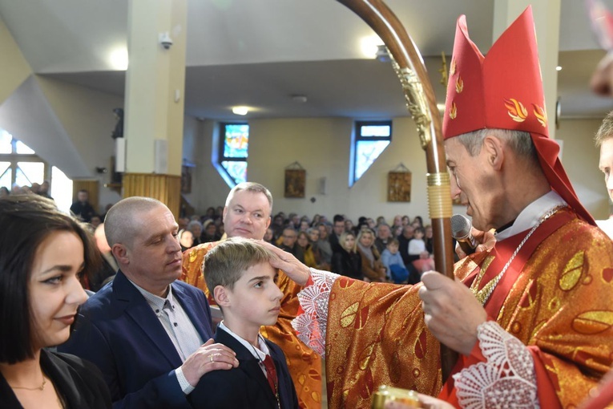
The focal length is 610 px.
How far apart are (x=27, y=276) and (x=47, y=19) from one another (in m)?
11.5

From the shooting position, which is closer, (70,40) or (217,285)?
(217,285)

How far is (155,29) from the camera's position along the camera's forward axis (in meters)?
8.14

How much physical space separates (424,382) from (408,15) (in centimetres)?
809

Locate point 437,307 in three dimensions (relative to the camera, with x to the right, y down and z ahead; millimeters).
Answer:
(299, 235, 1399)

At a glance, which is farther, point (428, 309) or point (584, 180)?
point (584, 180)

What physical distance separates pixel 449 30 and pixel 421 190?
7843 mm

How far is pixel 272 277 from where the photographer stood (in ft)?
7.36

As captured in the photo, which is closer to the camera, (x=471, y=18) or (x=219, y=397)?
(x=219, y=397)

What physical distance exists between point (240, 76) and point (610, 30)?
1209 centimetres

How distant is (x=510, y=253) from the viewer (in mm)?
1710

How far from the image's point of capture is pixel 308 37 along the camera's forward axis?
33.8 ft

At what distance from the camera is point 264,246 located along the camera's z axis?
2.23m

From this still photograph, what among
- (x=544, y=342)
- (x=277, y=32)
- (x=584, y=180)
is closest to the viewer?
(x=544, y=342)

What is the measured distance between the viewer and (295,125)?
17.8 meters

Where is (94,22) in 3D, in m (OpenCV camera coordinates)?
(-3.77, -3.25, 10.94)

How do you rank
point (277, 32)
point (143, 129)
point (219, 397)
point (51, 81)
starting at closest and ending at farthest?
point (219, 397), point (143, 129), point (277, 32), point (51, 81)

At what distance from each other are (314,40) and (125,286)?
339 inches

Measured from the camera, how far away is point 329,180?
17.4 metres

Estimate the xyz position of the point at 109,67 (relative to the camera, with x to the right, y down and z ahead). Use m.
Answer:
(-3.76, -2.61, 11.73)

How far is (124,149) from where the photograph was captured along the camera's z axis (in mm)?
8164

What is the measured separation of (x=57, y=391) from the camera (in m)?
1.49

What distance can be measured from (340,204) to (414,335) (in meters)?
15.5
